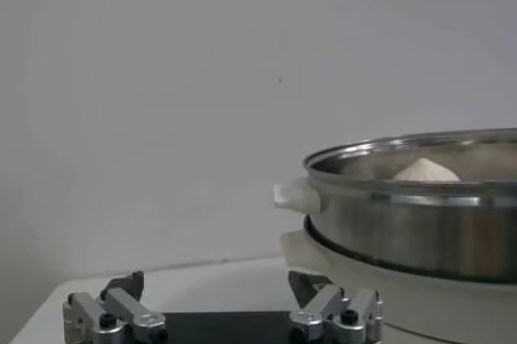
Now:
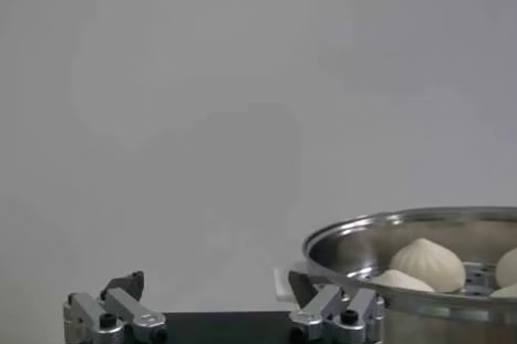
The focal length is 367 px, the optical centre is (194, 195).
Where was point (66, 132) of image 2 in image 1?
[70, 60]
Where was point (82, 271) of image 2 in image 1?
[88, 202]
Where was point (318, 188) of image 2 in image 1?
[323, 122]
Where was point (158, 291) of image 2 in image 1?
[162, 223]
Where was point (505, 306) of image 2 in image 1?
[494, 191]
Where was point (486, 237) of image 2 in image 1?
[488, 159]
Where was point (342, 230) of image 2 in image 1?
[344, 153]
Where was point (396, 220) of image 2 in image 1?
[399, 145]
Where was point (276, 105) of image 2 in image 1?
[284, 34]
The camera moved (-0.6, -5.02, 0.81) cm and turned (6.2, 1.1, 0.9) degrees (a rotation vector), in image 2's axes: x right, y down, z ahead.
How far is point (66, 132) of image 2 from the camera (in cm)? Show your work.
Match in image 1: (70, 60)
Lens distortion: small
Corrected for the turn = (70, 60) rotated by (-6.2, -1.1, -0.9) degrees = (65, 105)
Disparity in y = 105 − 132 = -27 px
Pixels from centre = 105 − 195 = -90 px
Depth = (focal length × move down − pixels from centre × move ahead) / disparity = (367 × (-5.02) − (-90) × 0.81) / (-27) = (-1842.34 − (-72.9)) / (-27) = -1769.44 / (-27) = 65.5 cm
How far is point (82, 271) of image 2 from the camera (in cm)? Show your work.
Match in image 1: (88, 202)
Lens distortion: small
Corrected for the turn = (88, 202) rotated by (-6.2, -1.1, -0.9) degrees = (80, 244)
Disparity in y = 244 − 271 = -27 px
Pixels from centre = 244 − 195 = 49 px
Depth = (focal length × move down − pixels from centre × move ahead) / disparity = (367 × (-5.02) − 49 × 0.81) / (-27) = (-1842.34 − 39.69) / (-27) = -1882.03 / (-27) = 69.7 cm
